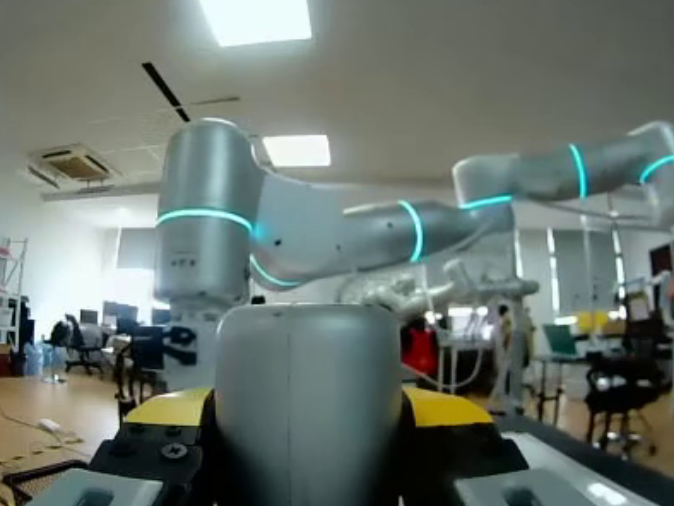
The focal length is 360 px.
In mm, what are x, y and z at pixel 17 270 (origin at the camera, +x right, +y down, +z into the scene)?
(-4246, 305, 3448)

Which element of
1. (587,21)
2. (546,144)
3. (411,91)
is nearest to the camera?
(587,21)

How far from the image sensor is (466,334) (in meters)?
4.112

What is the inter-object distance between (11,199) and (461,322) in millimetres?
6265

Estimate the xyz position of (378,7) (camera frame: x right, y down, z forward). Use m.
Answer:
(0.259, -1.383, 1.701)

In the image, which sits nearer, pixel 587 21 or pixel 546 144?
pixel 587 21

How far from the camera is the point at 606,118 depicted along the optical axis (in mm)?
2497

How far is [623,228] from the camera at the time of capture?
12.703 ft

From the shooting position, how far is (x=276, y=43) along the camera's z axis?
197.7 centimetres

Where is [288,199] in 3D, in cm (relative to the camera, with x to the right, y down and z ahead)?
(-5.4, -6.0, 40.1)

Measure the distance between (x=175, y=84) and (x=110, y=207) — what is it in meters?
3.055

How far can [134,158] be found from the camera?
3.367m

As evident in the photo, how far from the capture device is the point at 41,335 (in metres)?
3.809

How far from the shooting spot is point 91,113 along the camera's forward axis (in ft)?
7.980

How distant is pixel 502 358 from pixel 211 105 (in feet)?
9.164

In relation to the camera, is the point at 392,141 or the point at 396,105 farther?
the point at 392,141

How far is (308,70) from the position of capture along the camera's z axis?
89.23 inches

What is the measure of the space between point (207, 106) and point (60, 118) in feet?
4.809

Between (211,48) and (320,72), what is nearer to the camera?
(211,48)

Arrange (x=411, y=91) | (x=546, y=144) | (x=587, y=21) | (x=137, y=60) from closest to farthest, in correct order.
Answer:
(x=587, y=21) → (x=137, y=60) → (x=411, y=91) → (x=546, y=144)

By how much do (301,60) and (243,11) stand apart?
624mm

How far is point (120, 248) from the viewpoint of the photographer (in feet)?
16.020

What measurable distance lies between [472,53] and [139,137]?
2.953m
